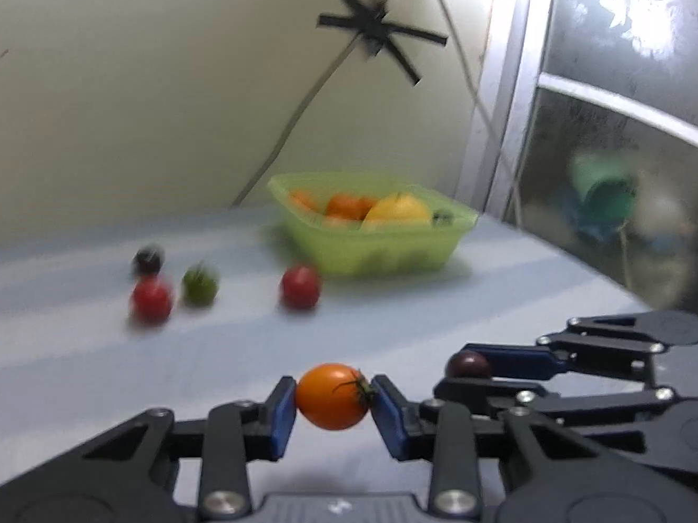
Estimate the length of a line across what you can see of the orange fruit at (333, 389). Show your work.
Actual size ~ 2.5 cm
Endpoints: (326, 429), (338, 364)
Size in pixels = sqrt((338 - 326)**2 + (429 - 364)**2) = 66 px
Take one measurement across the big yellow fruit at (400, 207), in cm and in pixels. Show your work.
Actual size ~ 5.2 cm
Endpoints: (372, 207), (428, 208)
Size in pixels = sqrt((428 - 372)**2 + (208 - 207)**2) = 56 px
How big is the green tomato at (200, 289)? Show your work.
Actual size ~ 3.0 cm
Endpoints: (200, 264), (200, 306)
Size in pixels = 306 - 264 = 42 px
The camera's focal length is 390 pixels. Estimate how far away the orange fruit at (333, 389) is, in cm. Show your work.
Depth = focal length * actual size / size in pixels = 390 * 2.5 / 66 = 14.8 cm
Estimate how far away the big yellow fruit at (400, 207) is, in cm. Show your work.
Depth = focal length * actual size / size in pixels = 390 * 5.2 / 56 = 36.2 cm
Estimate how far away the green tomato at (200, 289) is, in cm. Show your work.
Depth = focal length * actual size / size in pixels = 390 * 3.0 / 42 = 27.9 cm
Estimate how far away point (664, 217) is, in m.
0.432
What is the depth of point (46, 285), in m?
0.268
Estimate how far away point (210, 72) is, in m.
0.375
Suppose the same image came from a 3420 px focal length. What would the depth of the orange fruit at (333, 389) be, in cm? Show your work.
Depth = focal length * actual size / size in pixels = 3420 * 2.5 / 66 = 129.5 cm
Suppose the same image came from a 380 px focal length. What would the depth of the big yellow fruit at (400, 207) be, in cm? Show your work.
Depth = focal length * actual size / size in pixels = 380 * 5.2 / 56 = 35.3 cm
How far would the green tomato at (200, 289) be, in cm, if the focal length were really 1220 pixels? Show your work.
Depth = focal length * actual size / size in pixels = 1220 * 3.0 / 42 = 87.1 cm
